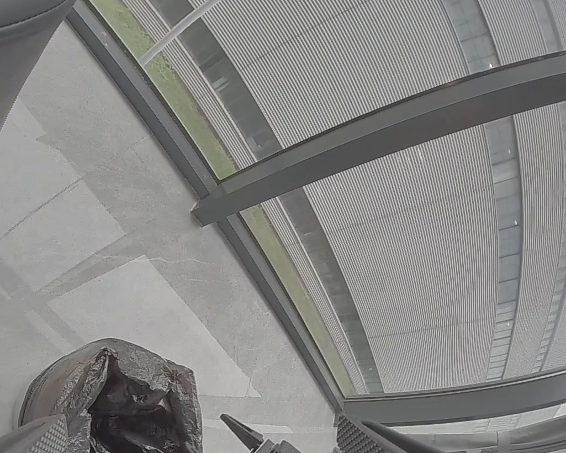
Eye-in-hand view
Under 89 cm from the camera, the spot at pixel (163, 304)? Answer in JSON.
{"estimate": true}
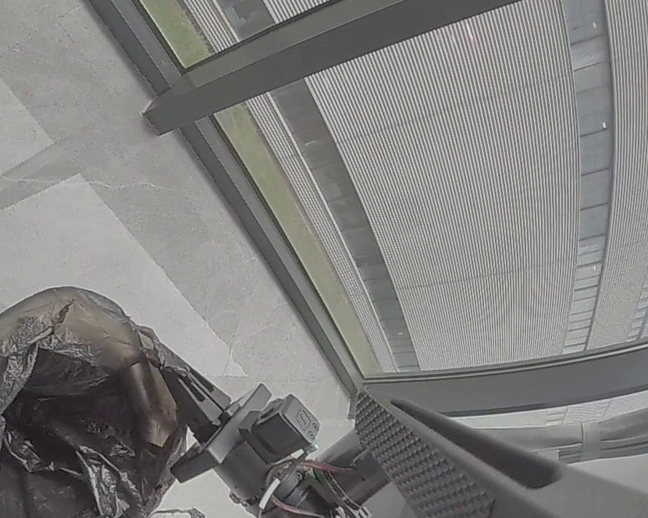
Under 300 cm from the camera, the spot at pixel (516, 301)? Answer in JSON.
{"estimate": true}
